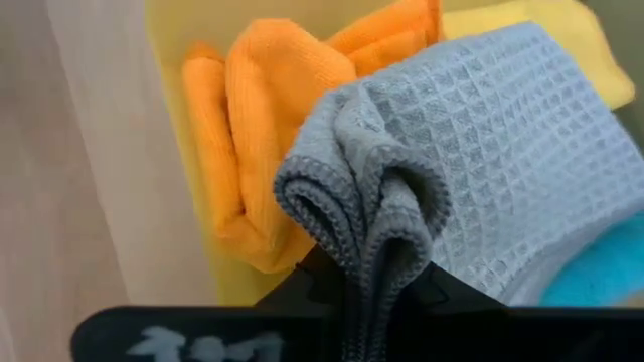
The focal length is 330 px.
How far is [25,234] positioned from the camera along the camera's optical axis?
150 mm

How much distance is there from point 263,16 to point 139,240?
0.460ft

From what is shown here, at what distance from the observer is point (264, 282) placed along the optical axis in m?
0.164

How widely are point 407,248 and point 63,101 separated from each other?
183 mm

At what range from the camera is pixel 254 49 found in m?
0.118

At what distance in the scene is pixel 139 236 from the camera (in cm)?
15.9

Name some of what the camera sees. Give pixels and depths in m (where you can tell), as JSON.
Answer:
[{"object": "yellow towel", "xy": [577, 42]}, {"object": "grey towel", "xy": [513, 172]}, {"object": "orange towel", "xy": [264, 141], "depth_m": 0.117}, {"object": "blue towel", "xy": [596, 279]}]

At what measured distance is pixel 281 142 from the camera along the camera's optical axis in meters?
0.120

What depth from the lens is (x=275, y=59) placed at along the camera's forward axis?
117mm

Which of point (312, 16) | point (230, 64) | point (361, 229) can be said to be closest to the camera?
point (361, 229)

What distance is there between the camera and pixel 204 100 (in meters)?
0.125

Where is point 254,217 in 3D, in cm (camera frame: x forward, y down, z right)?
(11.8, 1.3, -2.5)

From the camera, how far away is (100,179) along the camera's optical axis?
160 millimetres

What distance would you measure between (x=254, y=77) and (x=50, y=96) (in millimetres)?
119

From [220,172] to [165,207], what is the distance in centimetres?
6.1

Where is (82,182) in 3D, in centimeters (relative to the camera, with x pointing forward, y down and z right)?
(15.8, 0.0, -11.7)

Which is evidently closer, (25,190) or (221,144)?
(221,144)

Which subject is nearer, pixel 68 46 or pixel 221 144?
pixel 221 144
